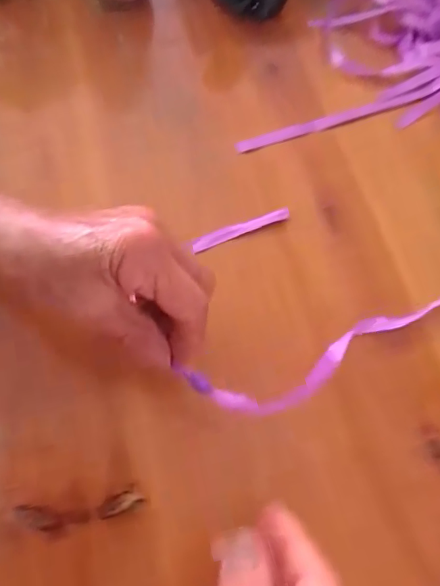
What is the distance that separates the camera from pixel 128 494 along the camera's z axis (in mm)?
260

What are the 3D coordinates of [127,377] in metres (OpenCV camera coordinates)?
(-0.064, 0.053, 0.302)

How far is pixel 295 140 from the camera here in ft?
1.227

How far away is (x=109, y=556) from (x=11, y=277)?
0.157 m

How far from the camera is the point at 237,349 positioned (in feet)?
0.974

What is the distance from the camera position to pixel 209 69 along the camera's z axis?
48.4cm

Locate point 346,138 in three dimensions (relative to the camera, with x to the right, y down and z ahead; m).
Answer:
(0.101, -0.132, 0.393)

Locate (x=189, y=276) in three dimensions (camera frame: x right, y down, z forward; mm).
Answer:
(-16, -9, 217)

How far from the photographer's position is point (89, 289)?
20.4cm

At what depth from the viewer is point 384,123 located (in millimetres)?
403

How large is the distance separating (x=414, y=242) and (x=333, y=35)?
0.678 feet

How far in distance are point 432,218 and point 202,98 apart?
278mm

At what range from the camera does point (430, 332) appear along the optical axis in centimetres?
32.9

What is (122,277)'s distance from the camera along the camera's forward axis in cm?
20.4

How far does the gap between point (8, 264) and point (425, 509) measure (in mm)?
264

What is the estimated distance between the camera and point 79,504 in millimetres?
255

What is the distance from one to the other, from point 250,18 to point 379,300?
0.292m
